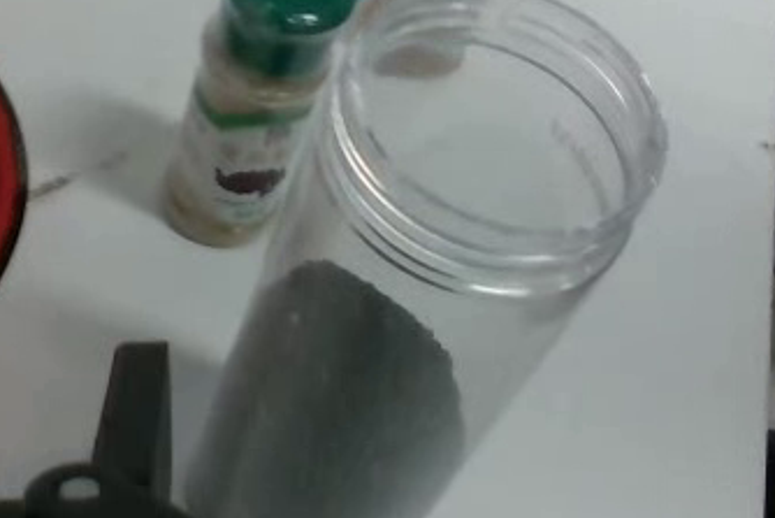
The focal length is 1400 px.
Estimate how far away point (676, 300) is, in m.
0.467
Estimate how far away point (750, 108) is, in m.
0.528
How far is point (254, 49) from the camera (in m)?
0.377
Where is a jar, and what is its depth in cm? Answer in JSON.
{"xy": [462, 200], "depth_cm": 24.4}
